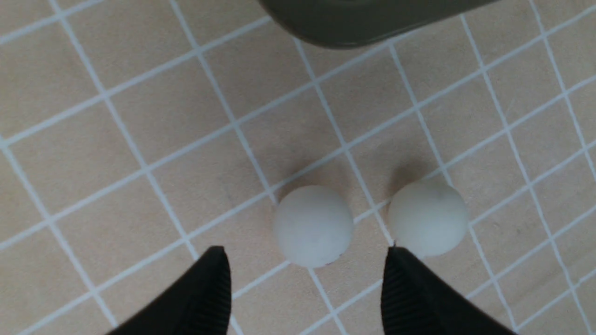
How wide do my fingers need to spread to hold the white ball at (313, 221)? Don't use digits.
four centimetres
